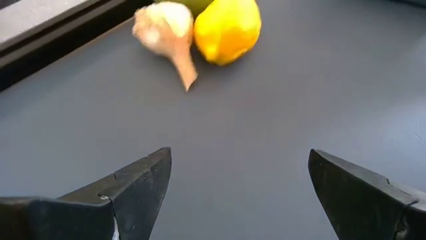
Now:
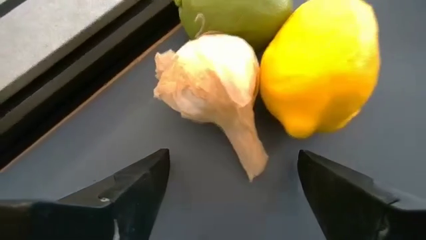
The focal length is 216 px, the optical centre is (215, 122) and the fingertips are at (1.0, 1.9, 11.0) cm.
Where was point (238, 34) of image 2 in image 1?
[183, 3]
